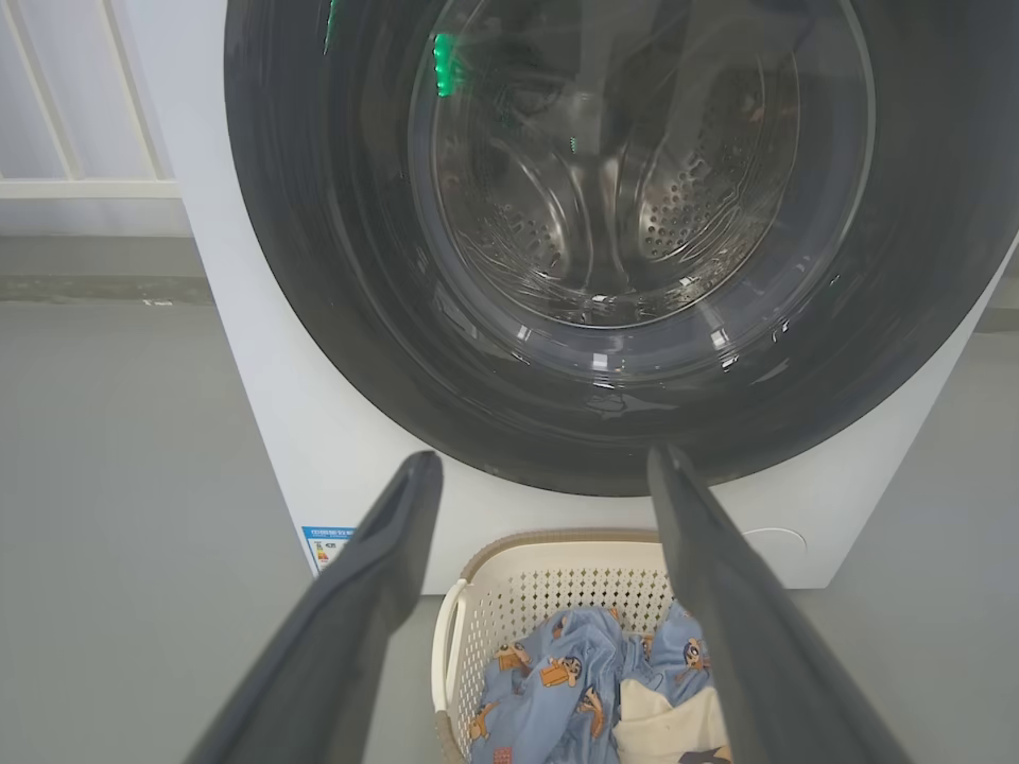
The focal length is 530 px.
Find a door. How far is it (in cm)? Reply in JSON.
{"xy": [944, 264], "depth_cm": 33.0}
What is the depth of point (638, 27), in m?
0.315
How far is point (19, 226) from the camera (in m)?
1.199
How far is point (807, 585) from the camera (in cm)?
58.6
